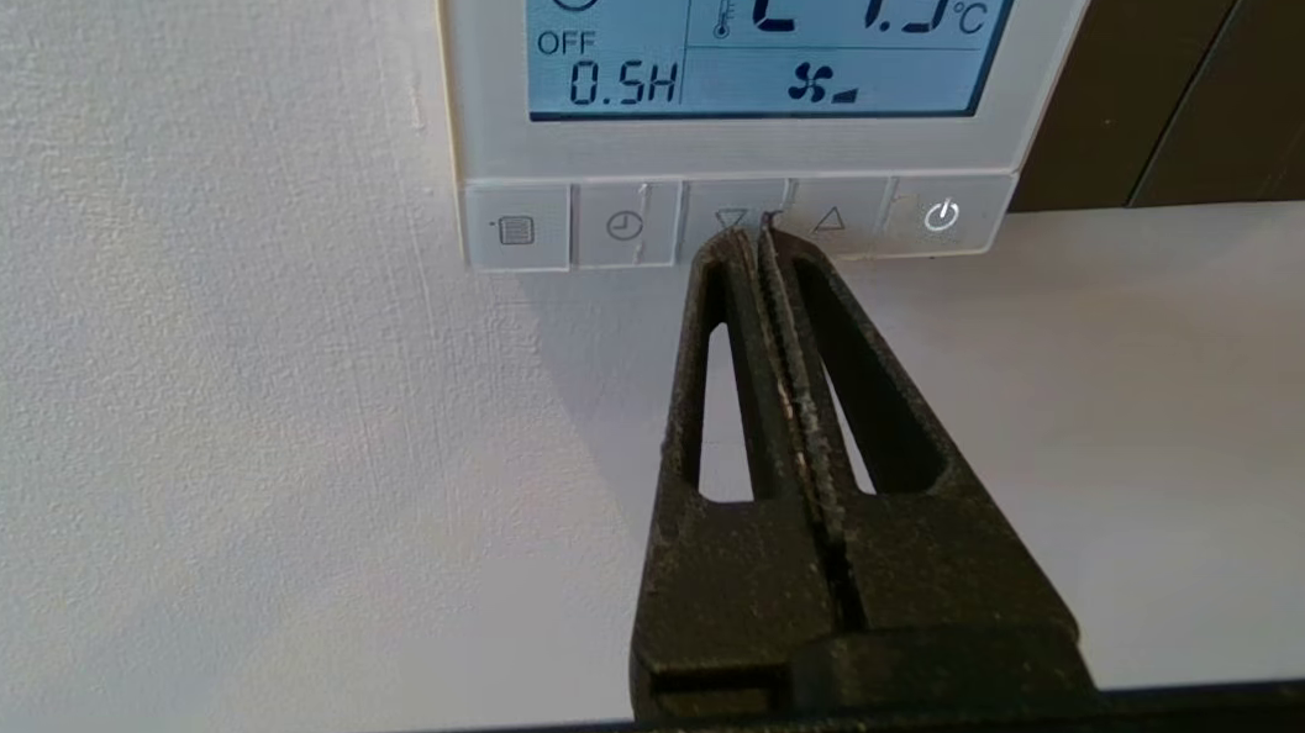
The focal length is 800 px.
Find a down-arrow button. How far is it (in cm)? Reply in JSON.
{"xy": [730, 220], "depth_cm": 12.0}
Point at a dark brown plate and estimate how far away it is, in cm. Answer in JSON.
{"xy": [1220, 33], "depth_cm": 12.4}
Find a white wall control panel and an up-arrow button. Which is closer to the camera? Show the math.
White wall control panel: at (479, 33), depth ≈ 10.1 cm
Up-arrow button: at (831, 220), depth ≈ 12.3 cm
Comparison: 10.1 < 12.3
Answer: white wall control panel
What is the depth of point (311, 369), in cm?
15.0
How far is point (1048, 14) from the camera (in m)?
0.111
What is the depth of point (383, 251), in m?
0.137
